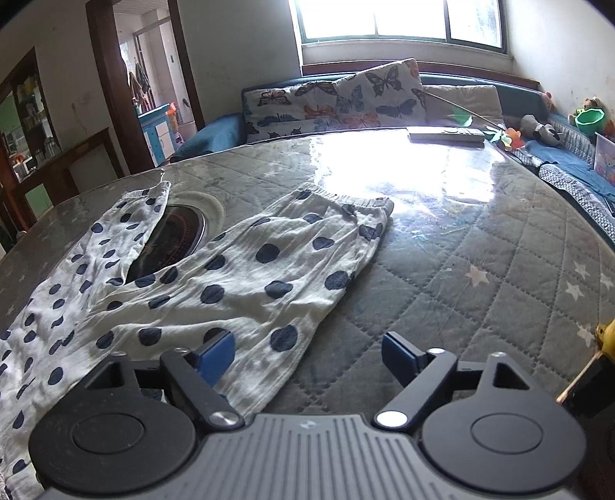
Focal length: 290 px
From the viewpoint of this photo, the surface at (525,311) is 157 mm away.
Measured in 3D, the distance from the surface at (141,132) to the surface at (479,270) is 2816 mm.
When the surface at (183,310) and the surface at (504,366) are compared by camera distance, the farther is the surface at (183,310).
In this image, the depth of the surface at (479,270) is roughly 192 mm.
